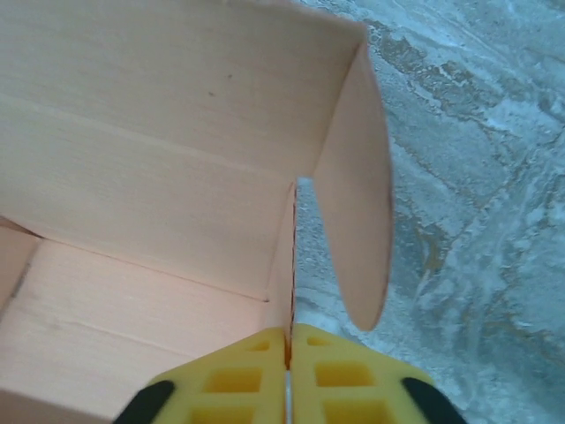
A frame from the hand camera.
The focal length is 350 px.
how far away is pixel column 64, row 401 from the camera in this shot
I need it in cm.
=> About 18.3cm.
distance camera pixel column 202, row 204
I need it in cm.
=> 13.6cm or so.
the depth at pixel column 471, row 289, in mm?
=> About 210mm from the camera.
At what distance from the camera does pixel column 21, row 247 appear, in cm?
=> Roughly 19.9cm from the viewpoint.
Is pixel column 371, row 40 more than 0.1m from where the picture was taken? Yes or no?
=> yes
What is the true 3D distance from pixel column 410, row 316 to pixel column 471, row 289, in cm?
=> roughly 4.3cm
